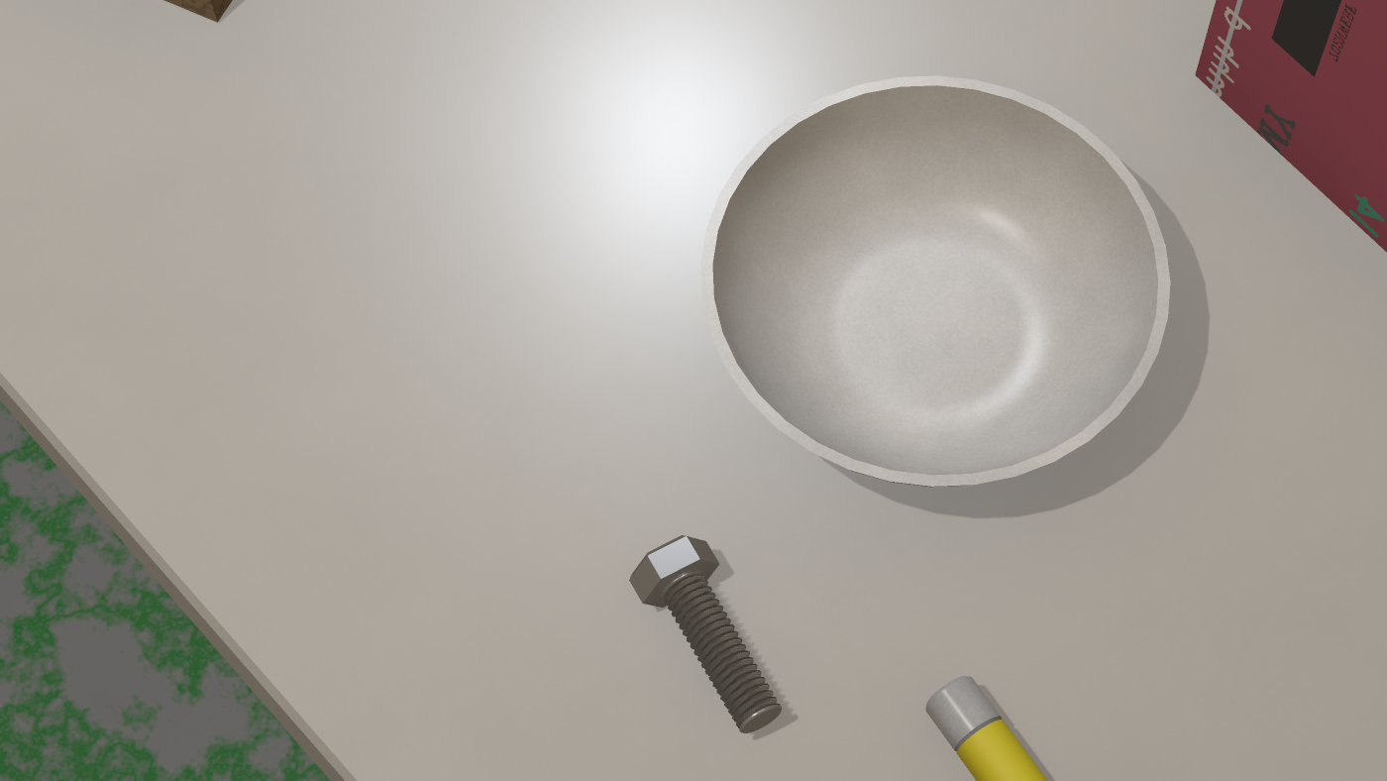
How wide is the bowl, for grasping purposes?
11.7 cm
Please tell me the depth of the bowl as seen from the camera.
69.0 cm
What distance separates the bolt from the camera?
63.6 cm
